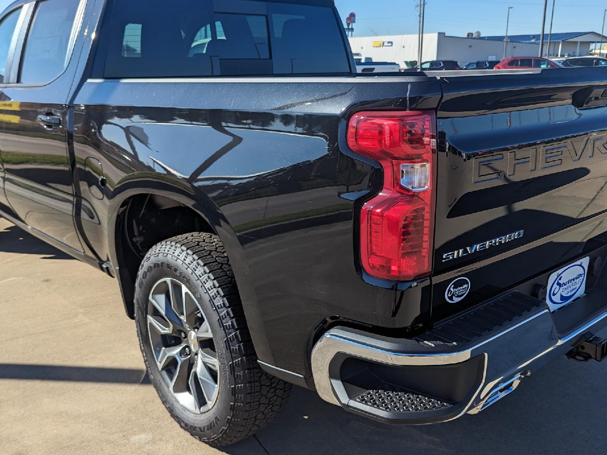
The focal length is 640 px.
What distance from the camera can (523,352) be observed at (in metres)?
2.07

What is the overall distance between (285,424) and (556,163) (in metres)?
1.61

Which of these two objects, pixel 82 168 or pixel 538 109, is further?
pixel 82 168

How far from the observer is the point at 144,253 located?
316cm

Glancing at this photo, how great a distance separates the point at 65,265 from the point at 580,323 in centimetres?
399

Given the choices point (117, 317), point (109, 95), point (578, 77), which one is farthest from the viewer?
point (117, 317)

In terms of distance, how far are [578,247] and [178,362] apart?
1.74 meters

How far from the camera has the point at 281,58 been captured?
3.96 meters

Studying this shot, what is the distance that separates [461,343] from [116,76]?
7.49 feet

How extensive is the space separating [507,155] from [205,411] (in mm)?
1566

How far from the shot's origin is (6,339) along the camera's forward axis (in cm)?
377

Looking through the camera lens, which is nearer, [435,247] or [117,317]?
[435,247]

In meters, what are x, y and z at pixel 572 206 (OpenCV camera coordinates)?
(1.02, -0.08, 2.40)

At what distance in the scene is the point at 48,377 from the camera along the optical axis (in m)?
3.31

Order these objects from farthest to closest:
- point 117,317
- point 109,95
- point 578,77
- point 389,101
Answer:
1. point 117,317
2. point 109,95
3. point 578,77
4. point 389,101

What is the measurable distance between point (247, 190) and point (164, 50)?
1640 millimetres

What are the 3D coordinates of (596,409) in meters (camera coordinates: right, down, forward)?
(1.34, 0.84, 2.91)

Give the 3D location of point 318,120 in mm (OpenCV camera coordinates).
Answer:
(47, -330, 1961)

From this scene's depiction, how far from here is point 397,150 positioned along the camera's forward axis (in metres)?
1.82

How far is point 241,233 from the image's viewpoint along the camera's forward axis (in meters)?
2.25

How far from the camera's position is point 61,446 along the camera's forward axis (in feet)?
8.96

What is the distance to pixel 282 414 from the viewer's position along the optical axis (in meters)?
2.97
